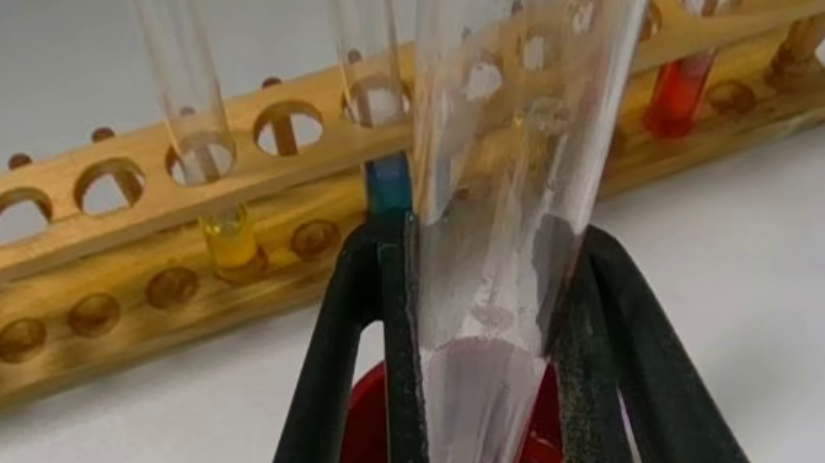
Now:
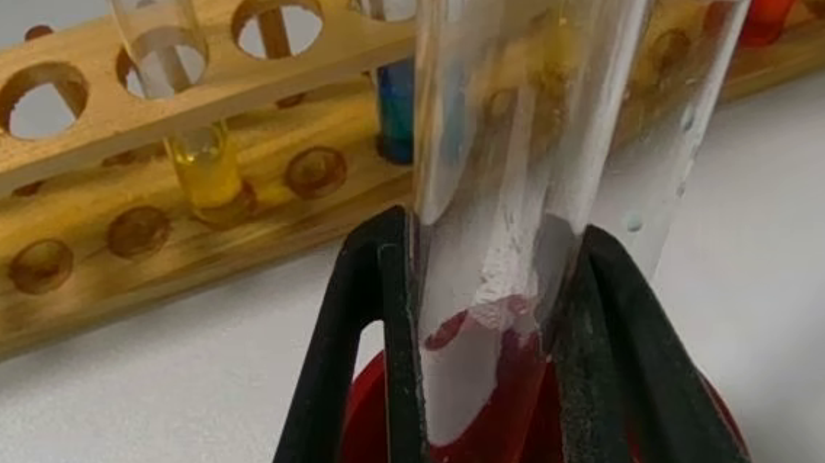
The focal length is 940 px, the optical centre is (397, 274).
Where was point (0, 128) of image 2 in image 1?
[77, 208]
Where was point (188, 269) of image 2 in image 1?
[212, 317]
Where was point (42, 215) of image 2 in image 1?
[94, 274]
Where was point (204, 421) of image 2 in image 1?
[225, 440]
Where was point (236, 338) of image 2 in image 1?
[250, 374]
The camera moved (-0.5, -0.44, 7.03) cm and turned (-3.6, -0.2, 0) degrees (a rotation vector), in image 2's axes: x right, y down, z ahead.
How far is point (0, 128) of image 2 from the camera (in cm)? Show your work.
Same point in image 1: (77, 208)
Lens distortion: small
Corrected for the turn = (77, 208) rotated by (3.6, 0.2, 0) degrees = (79, 148)
Parallax in x = 79 − 0 = 79 px
Pixels from centre = 79 − 397 = -318 px
Depth = (focal length × move right − pixels from centre × move ahead) ÷ parallax = (940 × (-0.5) − (-318) × 7.03) ÷ 79 = (-470 − (-2235.54)) ÷ 79 = 1765.54 ÷ 79 = 22.3 cm
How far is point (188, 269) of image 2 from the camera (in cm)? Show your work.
Same point in image 1: (212, 317)
Lens distortion: small
Corrected for the turn = (212, 317) rotated by (3.6, 0.2, 0) degrees = (216, 258)
Parallax in x = 216 − 188 = 28 px
Pixels from centre = 216 − 397 = -181 px
Depth = (focal length × move right − pixels from centre × move ahead) ÷ parallax = (940 × (-0.5) − (-181) × 7.03) ÷ 28 = (-470 − (-1272.43)) ÷ 28 = 802.43 ÷ 28 = 28.7 cm
